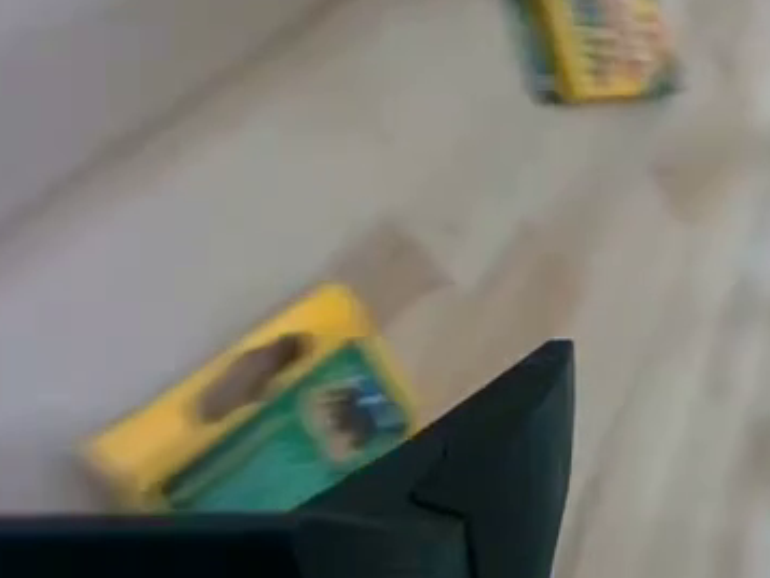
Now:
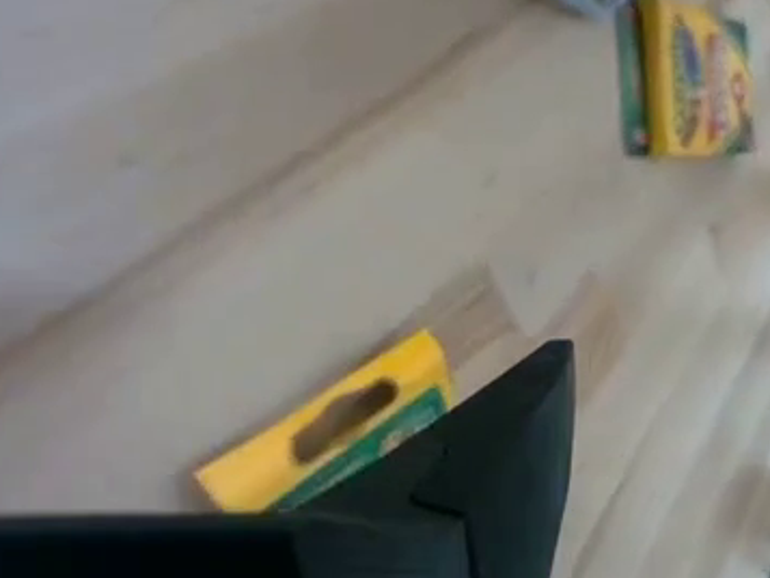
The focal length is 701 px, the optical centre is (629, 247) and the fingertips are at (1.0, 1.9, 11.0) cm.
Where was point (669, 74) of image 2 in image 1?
[565, 19]
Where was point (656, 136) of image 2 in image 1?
[566, 84]
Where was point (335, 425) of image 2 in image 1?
[242, 384]
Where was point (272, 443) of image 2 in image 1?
[172, 406]
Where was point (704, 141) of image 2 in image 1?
[622, 82]
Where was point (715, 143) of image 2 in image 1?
[636, 83]
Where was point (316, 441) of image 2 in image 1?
[221, 402]
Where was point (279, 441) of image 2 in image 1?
[178, 403]
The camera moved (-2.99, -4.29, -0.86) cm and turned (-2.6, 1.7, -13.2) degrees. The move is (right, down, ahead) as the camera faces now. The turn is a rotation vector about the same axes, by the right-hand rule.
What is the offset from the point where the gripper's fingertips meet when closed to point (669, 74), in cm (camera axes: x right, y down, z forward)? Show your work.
In image 1: (565, 19)
Lens distortion: small
With the camera's turn undone = (565, 19) rotated by (2.6, -1.7, 13.2) degrees = (601, -28)
Parallax in y = -28 − 74 = -102 px
Pixels from centre = -28 − 247 = -275 px
Depth = (focal length × move down − pixels from centre × move ahead) / parallax = (701 × (-4.29) − (-275) × (-0.86)) / (-102) = (-3007.29 − 236.5) / (-102) = -3243.79 / (-102) = 31.8 cm
Right of the camera = (x − centre x) × depth / focal length = (669 − 629) × 31.8 / 701 = 1.8 cm
Down from the camera = (y − centre y) × depth / focal length = (74 − 247) × 31.8 / 701 = -7.8 cm
Offset = (right, down, depth) − fingertips = (1.8, -7.8, 31.8) − (1.0, 1.9, 11.0) = (0.8, -9.7, 20.8) cm
Between the fingers? no
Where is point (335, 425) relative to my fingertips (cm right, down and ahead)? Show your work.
In image 1: (242, 384)
Lens distortion: small
With the camera's turn undone = (242, 384) rotated by (2.6, -1.7, 13.2) degrees = (199, 258)
Parallax in y = 258 − 425 = -167 px
Pixels from centre = 258 − 247 = 11 px
Depth = (focal length × move down − pixels from centre × move ahead) / parallax = (701 × (-4.29) − 11 × (-0.86)) / (-167) = (-3007.29 − (-9.46)) / (-167) = -2997.83 / (-167) = 18.0 cm
Right of the camera = (x − centre x) × depth / focal length = (335 − 629) × 18.0 / 701 = -7.5 cm
Down from the camera = (y − centre y) × depth / focal length = (425 − 247) × 18.0 / 701 = 4.6 cm
Offset = (right, down, depth) − fingertips = (-7.5, 4.6, 18.0) − (1.0, 1.9, 11.0) = (-8.5, 2.7, 7.0) cm
Between the fingers? no
